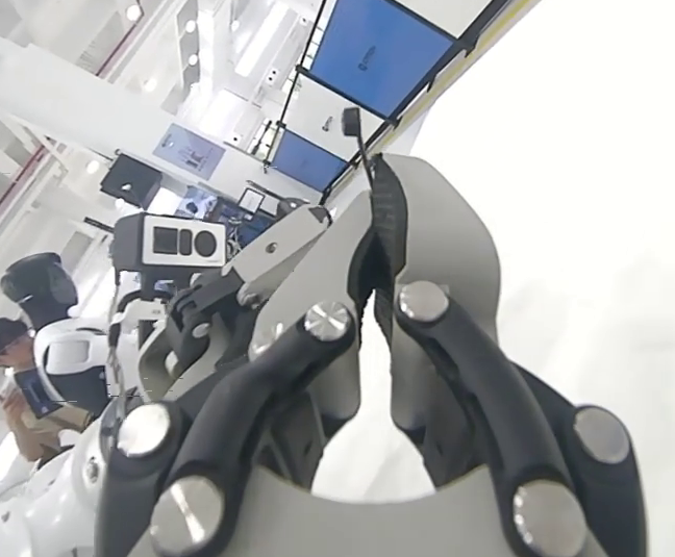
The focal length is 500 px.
Quick one: pixel (561, 48) nearer the lens than pixel (601, 541)? Reply YES or NO.
NO.
How much extra depth does pixel (234, 26) have over pixel (4, 1)?
About 1.62 m further away.
Find the distance between pixel (561, 48) and pixel (4, 1).
Just about 5.34 m.
closer to camera: pixel (440, 32) or pixel (20, 152)?
Pixel (440, 32), by the look of it.
